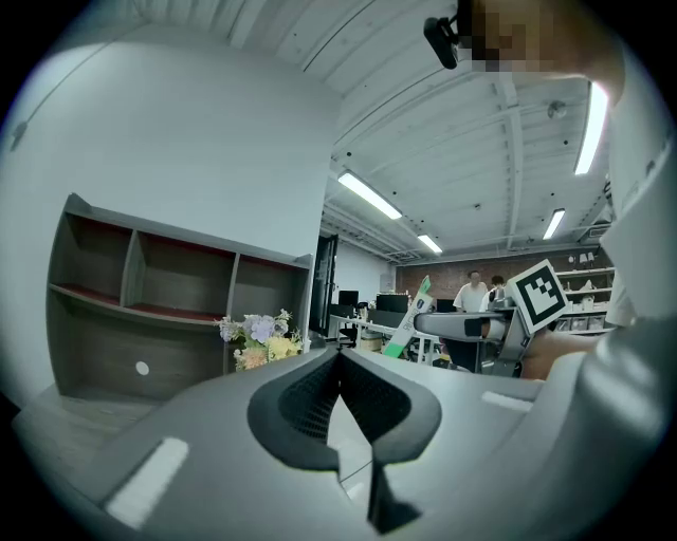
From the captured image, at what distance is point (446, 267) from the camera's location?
4.39 m

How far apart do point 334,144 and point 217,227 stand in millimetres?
1785

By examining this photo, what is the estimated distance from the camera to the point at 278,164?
64.3 cm

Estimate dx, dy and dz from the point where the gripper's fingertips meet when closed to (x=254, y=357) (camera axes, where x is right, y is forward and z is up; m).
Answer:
(-0.188, 0.188, -0.137)

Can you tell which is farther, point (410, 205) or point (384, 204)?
point (410, 205)

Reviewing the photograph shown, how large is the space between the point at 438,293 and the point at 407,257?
1511 mm

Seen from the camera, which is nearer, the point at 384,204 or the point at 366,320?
the point at 384,204

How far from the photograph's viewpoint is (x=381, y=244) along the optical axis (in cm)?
452.2

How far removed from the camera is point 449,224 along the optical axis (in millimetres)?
2943

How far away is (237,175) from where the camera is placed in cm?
52.5

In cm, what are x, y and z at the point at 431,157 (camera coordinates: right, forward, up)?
(113.4, 153.6, 136.6)

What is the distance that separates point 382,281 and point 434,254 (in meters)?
1.91

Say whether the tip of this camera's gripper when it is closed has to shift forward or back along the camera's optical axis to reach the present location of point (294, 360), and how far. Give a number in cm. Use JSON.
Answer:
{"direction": "back", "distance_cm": 2.4}

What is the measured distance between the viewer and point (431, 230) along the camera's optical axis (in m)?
3.38

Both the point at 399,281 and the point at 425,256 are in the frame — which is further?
the point at 399,281

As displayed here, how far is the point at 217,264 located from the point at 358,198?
2580mm

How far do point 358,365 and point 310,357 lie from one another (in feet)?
0.10

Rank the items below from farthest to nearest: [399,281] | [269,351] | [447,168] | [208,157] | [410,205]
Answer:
[399,281] > [410,205] > [447,168] > [208,157] > [269,351]

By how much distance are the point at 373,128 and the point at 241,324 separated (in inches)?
78.63

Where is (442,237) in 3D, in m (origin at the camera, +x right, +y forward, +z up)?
(2.655, 3.567, 0.838)

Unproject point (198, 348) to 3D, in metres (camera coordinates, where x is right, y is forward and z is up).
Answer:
(-0.465, 0.402, -0.262)

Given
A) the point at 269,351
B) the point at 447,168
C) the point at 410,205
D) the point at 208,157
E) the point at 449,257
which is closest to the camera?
the point at 269,351

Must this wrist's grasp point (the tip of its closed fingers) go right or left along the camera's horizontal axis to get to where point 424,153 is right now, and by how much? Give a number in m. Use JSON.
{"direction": "right", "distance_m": 1.025}

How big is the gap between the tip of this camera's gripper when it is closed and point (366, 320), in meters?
2.98

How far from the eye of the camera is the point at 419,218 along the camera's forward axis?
295.5 cm

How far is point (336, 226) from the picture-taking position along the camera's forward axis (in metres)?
3.84

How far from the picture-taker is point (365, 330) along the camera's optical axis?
9.684ft
